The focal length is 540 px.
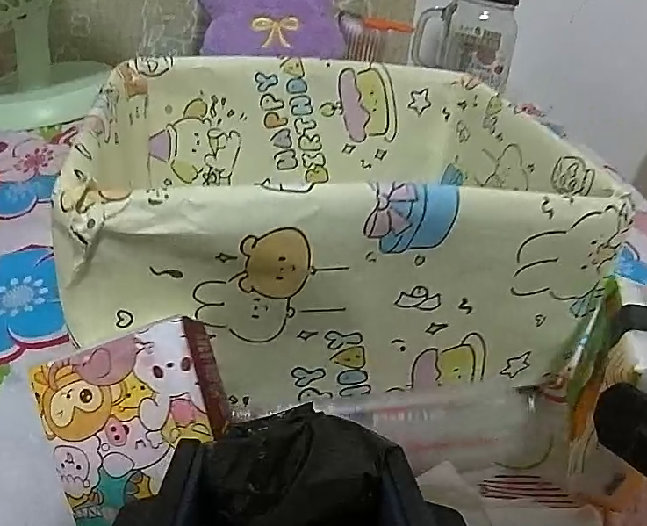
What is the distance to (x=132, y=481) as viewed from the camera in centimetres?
12.5

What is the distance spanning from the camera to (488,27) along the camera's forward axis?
1.606ft

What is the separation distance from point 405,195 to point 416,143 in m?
0.167

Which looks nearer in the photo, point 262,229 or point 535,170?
point 262,229

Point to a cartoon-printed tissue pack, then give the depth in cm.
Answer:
(114,414), 12.8 cm

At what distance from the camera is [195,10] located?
0.567 meters

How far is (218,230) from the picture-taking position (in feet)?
0.450

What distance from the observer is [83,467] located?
12.4 centimetres

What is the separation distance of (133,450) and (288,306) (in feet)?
0.201

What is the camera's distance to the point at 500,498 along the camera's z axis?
179 mm

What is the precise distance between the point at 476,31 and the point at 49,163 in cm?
41.2

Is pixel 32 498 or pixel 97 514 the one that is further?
pixel 32 498

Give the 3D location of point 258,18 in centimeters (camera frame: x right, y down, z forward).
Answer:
(-5.7, -23.2, 47.1)

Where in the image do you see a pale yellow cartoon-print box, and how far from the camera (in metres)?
(334, 266), 0.154 metres

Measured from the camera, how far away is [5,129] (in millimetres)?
419

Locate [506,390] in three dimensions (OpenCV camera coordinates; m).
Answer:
(0.079, 0.053, 0.219)

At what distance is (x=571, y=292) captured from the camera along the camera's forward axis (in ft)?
0.624

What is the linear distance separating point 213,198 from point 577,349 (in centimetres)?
16.7

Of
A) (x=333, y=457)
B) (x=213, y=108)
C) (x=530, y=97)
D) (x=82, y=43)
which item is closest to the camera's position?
(x=333, y=457)
